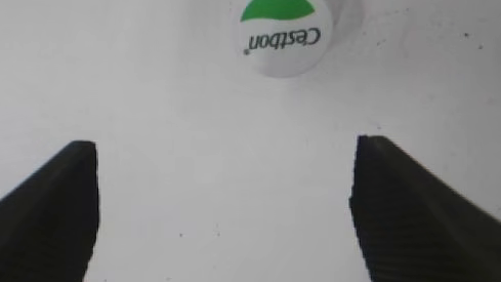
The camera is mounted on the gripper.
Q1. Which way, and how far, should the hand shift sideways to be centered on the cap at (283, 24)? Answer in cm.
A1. For the cap at (283, 24): 1.7 cm to the right.

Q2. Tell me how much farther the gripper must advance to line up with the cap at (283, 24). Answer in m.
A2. 0.039 m ahead.

